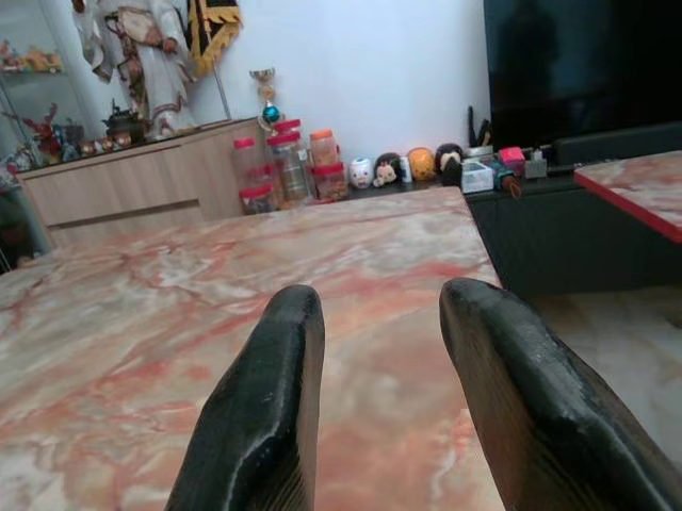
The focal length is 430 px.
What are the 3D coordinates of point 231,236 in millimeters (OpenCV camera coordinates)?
(-190, -26, 756)

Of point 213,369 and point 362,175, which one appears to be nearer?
point 213,369

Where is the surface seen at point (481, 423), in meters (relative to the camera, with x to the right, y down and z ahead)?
(0.027, 0.033, 0.083)

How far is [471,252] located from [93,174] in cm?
113.3

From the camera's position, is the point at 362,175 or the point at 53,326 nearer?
the point at 53,326

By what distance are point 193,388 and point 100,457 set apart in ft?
0.25

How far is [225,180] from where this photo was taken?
51.76 inches

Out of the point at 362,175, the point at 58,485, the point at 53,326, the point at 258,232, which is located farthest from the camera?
the point at 362,175

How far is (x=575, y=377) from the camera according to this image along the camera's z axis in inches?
2.38

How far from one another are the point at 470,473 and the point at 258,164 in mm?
1288

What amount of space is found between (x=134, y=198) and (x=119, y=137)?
17.7cm

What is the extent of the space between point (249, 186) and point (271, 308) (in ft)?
4.48

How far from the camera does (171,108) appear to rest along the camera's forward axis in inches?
55.93

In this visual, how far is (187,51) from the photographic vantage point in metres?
1.45

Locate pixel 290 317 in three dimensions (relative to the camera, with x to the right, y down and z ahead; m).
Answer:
(-0.009, 0.012, 0.080)

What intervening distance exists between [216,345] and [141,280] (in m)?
0.29

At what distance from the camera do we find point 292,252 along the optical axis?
61.5 cm

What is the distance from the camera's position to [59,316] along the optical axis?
56.0 cm

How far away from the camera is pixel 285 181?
146.6 cm

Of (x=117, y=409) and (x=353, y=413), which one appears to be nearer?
(x=353, y=413)

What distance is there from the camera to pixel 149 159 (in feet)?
3.82

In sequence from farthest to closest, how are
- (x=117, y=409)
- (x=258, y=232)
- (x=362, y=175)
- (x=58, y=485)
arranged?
1. (x=362, y=175)
2. (x=258, y=232)
3. (x=117, y=409)
4. (x=58, y=485)

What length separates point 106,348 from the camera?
1.462 feet
